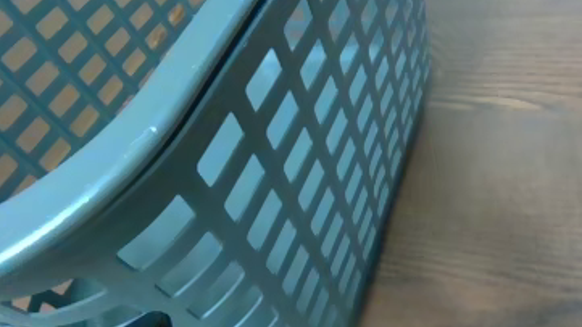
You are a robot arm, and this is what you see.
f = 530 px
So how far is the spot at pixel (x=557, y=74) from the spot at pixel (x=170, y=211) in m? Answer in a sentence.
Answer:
The direct distance between the spot at pixel (x=557, y=74) and the spot at pixel (x=170, y=211) works out to 0.409 m.
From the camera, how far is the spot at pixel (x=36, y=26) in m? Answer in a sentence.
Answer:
Looking through the camera, the spot at pixel (x=36, y=26) is about 0.421 m away.
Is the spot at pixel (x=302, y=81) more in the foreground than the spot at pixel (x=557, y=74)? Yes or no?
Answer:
Yes.
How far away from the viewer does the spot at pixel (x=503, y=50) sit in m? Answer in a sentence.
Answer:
Relative to the camera, the spot at pixel (x=503, y=50) sits at a depth of 0.511 m.
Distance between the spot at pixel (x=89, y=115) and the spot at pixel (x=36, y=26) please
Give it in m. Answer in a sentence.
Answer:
The straight-line distance between the spot at pixel (x=89, y=115) and the spot at pixel (x=36, y=26) is 0.079 m.
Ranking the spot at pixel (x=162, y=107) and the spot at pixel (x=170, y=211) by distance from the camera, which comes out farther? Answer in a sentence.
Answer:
Of the spot at pixel (x=162, y=107) and the spot at pixel (x=170, y=211), the one sitting further away is the spot at pixel (x=170, y=211).
